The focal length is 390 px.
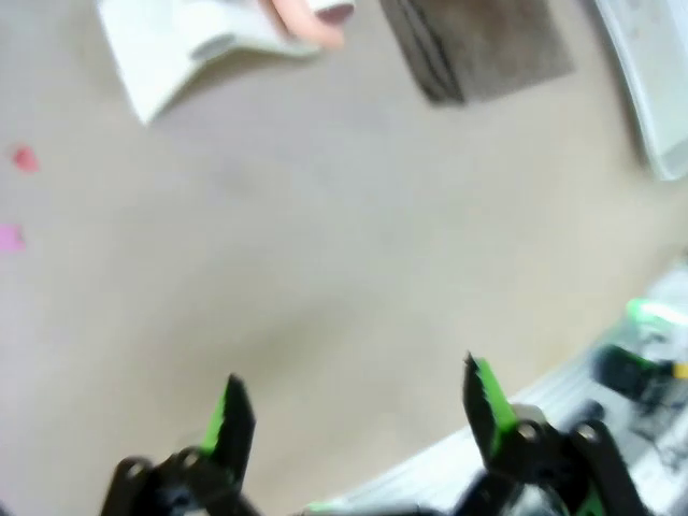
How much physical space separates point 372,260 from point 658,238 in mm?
399

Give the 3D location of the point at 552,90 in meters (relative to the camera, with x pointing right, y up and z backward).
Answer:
(0.184, 0.172, -0.295)

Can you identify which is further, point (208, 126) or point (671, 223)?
point (671, 223)

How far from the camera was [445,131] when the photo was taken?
275mm

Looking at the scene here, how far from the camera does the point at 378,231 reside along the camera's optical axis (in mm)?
278

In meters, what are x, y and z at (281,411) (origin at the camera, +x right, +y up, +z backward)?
(-0.055, -0.104, -0.290)

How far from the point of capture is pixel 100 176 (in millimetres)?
214

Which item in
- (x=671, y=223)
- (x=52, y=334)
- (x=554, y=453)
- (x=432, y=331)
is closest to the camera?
(x=554, y=453)

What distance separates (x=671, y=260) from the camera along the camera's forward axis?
412 mm

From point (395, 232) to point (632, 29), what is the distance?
1.370ft

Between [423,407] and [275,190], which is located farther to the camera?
[423,407]

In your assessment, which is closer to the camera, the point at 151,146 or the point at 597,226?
the point at 151,146

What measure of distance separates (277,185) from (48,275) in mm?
178

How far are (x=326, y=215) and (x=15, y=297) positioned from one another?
243 mm

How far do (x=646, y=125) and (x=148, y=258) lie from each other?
1.709ft

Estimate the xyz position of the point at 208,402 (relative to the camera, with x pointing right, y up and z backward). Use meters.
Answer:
(-0.108, -0.094, -0.270)

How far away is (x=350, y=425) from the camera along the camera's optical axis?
31.2cm

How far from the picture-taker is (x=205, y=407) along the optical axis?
0.270 meters

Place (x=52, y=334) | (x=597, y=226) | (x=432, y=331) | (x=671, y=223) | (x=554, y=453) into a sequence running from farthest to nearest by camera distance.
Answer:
1. (x=671, y=223)
2. (x=597, y=226)
3. (x=432, y=331)
4. (x=52, y=334)
5. (x=554, y=453)

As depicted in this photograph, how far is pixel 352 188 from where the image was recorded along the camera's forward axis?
26.6cm

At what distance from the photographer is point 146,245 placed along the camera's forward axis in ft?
0.767

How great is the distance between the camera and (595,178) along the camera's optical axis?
331mm

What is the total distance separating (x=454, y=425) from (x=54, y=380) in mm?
353
